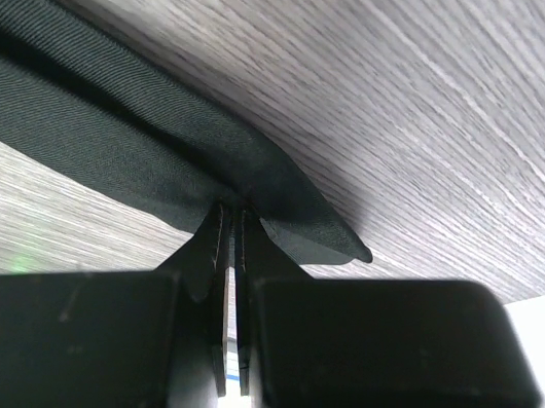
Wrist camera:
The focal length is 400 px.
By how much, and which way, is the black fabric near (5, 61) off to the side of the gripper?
5 cm left
